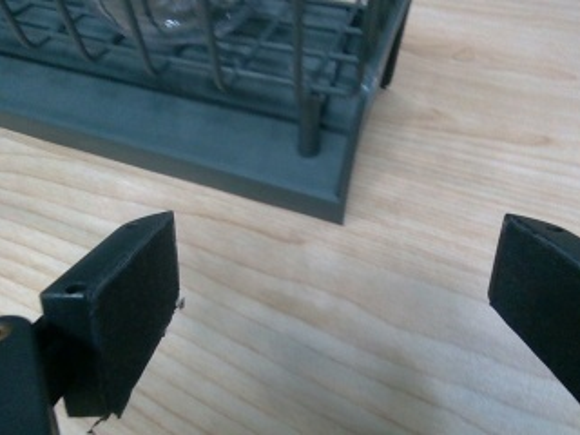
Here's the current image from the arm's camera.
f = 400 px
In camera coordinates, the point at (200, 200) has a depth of 162 mm.
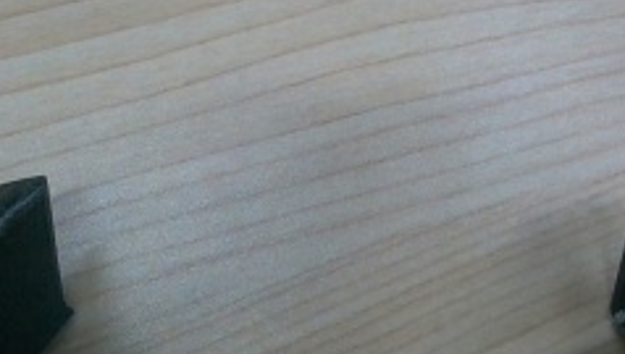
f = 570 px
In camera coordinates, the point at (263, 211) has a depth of 125 mm.
